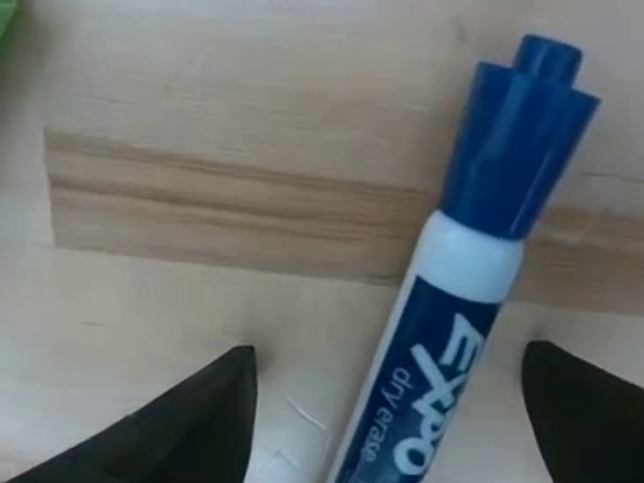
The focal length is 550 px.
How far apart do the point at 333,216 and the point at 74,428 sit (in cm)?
6.9

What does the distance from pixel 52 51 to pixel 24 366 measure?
58mm

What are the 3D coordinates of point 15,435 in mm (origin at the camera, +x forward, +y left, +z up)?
(109, 61, -39)

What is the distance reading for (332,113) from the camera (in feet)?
0.270

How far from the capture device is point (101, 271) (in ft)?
0.311

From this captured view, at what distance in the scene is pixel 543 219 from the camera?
86mm

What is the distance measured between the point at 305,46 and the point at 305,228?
0.027 meters

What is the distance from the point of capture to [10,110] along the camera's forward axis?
0.285 ft

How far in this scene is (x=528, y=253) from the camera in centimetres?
8.8

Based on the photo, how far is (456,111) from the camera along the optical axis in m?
0.082

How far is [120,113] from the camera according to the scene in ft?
0.279

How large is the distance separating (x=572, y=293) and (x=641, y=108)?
0.098ft

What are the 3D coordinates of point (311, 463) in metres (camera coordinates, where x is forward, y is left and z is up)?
(0.106, 0.002, -0.044)

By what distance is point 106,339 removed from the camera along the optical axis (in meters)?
0.099

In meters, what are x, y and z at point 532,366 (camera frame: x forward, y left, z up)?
(0.097, -0.038, -0.023)

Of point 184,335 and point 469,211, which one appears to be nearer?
point 469,211

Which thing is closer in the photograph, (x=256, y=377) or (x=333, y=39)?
(x=333, y=39)

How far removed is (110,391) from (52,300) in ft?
0.067

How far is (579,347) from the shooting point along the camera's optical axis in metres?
0.093

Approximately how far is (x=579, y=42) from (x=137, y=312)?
0.271 ft
